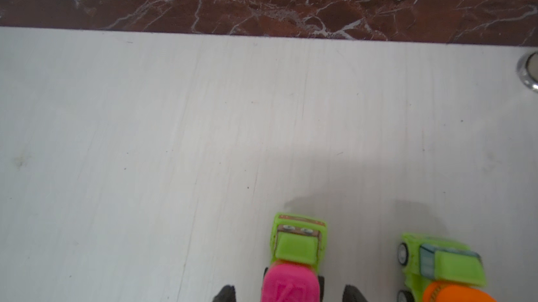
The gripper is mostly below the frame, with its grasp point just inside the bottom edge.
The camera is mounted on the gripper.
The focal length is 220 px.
* **offset from gripper axis to the pink-and-green car @ (292, 292):** Right: 0.4 cm / up: 0.0 cm.
* **TCP line-up move for the orange-and-green car @ (454, 295):** Right: 6.9 cm / up: 0.6 cm.
